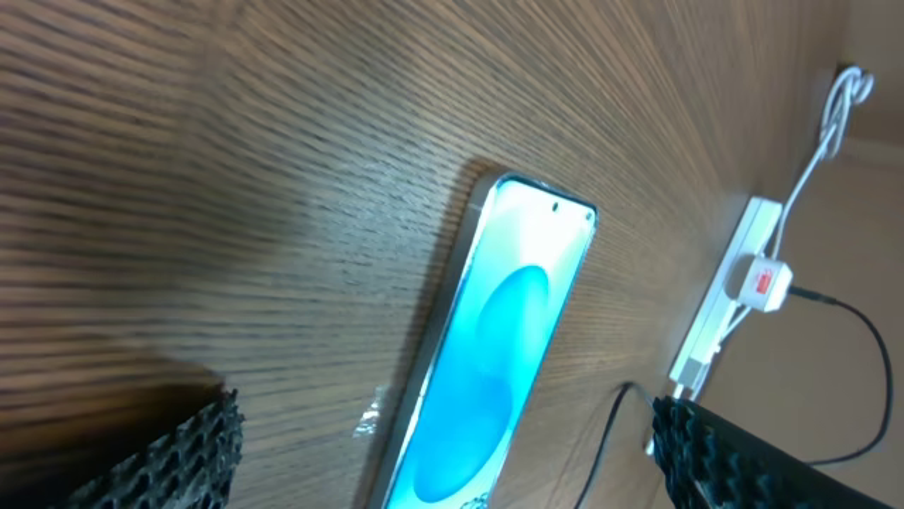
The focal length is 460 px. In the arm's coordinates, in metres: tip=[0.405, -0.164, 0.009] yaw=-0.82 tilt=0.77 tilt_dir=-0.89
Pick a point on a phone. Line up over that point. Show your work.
Phone: at (528, 226)
Where the gripper would land: (352, 338)
Gap right in the image ≈ 0.062 m
Gap up in the image ≈ 0.014 m
Image right, in the arm's axes = (cos(yaw), sin(yaw)) = (cos(-0.82), sin(-0.82)) = (0.682, -0.731)
Image up, in the arm's axes = (-sin(yaw), cos(yaw)) = (0.731, 0.682)
Move = gap right · image right + gap up · image up = 0.062 · (0.682, -0.731) + 0.014 · (0.731, 0.682) = (0.053, -0.036) m
Target = tip + move = (0.405, -0.164) + (0.053, -0.036) = (0.458, -0.200) m
Distance to move = √(0.053² + (-0.036)²) = 0.064 m
Lined up before the move (within 0.02 m)? 0.064 ≥ 0.02, so no
